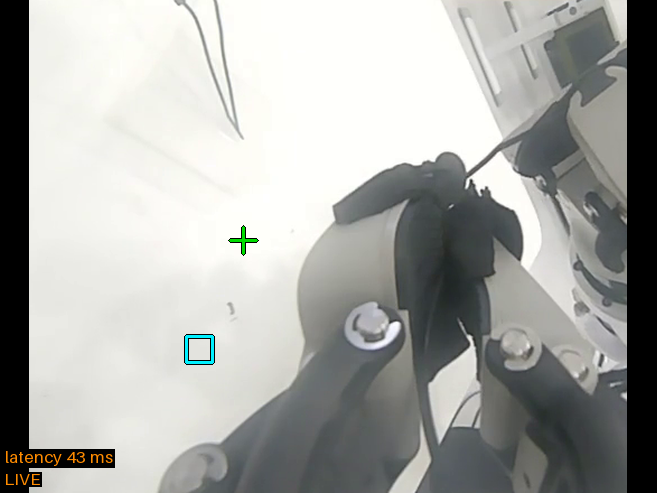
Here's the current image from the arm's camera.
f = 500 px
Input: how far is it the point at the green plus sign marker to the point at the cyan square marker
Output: Approximately 8 cm.
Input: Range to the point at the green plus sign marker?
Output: Approximately 36 cm.
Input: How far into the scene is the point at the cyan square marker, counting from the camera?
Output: Approximately 33 cm.
